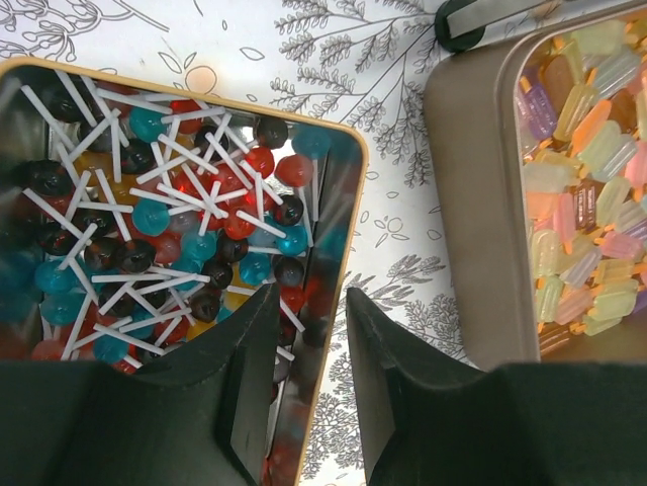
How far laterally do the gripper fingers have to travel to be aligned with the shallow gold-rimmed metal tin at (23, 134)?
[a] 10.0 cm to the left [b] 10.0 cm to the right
a

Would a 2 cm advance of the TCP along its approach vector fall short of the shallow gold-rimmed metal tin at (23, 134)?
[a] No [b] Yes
b

